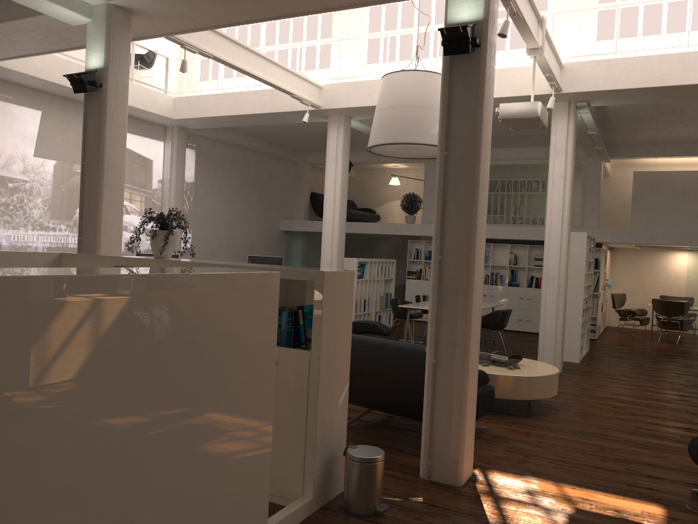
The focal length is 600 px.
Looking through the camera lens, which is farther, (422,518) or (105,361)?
(422,518)

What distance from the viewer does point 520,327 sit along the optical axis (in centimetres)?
1721

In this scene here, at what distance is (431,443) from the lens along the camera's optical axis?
5576 millimetres

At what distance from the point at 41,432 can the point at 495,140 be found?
51.7 feet

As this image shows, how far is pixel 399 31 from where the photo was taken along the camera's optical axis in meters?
13.0

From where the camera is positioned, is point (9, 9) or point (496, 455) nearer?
point (496, 455)

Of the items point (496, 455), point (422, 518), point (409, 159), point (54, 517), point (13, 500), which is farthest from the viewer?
point (409, 159)

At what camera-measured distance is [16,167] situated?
39.1ft

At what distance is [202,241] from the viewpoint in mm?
16954

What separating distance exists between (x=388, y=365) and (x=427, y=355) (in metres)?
0.92

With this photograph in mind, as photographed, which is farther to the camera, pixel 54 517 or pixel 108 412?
pixel 108 412

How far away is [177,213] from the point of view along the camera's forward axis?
5.78 m

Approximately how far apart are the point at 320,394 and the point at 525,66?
321 inches

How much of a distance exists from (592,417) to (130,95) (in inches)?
437

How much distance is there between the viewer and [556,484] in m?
5.67

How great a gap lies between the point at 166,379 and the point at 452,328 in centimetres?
295

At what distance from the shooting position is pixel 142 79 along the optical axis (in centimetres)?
1467

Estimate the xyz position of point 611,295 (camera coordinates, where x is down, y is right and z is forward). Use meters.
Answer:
(1.13, 8.76, 20.20)

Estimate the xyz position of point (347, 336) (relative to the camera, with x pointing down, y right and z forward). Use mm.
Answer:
(630, -15, 5146)

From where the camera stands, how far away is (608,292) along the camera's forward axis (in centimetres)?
1956

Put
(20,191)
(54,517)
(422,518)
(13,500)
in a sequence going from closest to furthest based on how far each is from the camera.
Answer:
1. (13,500)
2. (54,517)
3. (422,518)
4. (20,191)

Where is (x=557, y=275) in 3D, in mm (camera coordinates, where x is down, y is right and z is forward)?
(244, 3819, 11085)

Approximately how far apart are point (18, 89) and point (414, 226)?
10.8 metres
